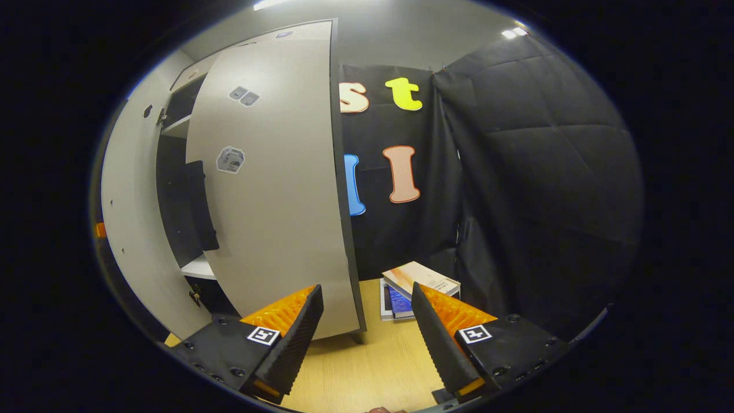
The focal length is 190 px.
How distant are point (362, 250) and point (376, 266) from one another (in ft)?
0.412

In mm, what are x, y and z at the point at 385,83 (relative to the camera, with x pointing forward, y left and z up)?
(782, -98, 754)

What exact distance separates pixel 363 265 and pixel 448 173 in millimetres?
675

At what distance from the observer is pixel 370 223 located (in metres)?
0.819

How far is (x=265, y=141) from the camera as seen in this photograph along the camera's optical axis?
222 millimetres

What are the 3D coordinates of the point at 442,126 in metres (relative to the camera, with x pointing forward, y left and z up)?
(0.865, -0.412, 0.498)

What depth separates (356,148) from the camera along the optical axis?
76.9 cm

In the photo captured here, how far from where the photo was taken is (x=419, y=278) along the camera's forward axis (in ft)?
1.973

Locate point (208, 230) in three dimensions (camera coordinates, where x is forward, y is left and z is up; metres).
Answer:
(0.194, 0.232, -0.038)

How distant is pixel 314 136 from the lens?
9.85 inches

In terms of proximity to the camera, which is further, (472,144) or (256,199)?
(472,144)

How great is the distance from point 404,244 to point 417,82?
1.051 m

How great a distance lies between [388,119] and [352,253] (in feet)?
2.510

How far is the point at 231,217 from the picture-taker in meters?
0.221

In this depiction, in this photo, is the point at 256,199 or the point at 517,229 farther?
the point at 517,229

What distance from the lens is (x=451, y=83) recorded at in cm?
70.7

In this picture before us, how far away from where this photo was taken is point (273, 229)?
25.0 centimetres

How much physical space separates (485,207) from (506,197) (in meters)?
0.139

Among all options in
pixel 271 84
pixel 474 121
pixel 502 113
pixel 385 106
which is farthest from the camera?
pixel 385 106

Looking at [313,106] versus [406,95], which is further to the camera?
[406,95]

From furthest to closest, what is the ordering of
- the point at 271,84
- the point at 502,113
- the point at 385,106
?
1. the point at 385,106
2. the point at 502,113
3. the point at 271,84

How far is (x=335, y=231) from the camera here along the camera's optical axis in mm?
287

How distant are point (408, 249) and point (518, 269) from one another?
55.9 centimetres
